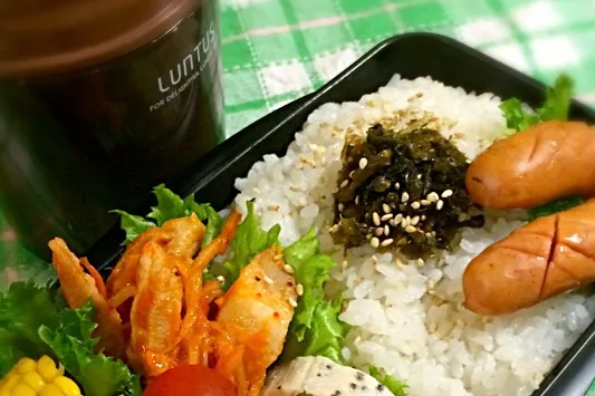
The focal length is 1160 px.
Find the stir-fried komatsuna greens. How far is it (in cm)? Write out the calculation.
Pixel: (403, 191)
Edge pixels: (335, 194), (464, 187)
Size in pixels = √((464 - 335)² + (194 - 187)²) = 129 px
Real size ≈ 3.9 cm
Depth = focal length · real size / size in pixels = 1160 · 3.9 / 129 = 35.1 cm
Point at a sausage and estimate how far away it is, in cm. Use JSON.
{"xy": [559, 254], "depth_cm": 32.8}
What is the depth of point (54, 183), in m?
0.332
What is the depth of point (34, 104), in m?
0.298
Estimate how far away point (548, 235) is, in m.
0.329
